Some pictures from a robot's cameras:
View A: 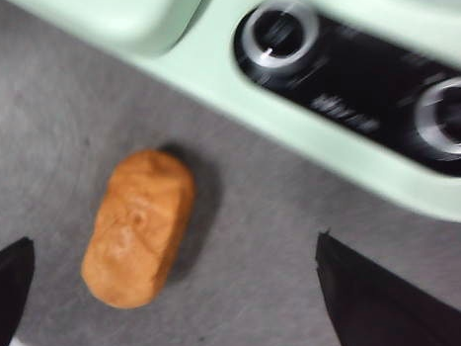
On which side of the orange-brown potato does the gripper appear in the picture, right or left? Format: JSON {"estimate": "right"}
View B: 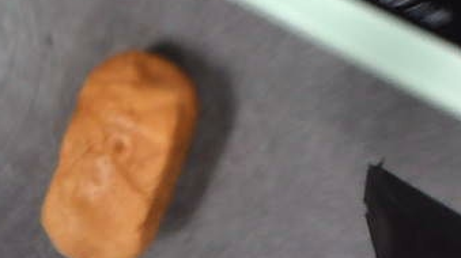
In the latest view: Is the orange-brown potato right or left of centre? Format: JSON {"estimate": "left"}
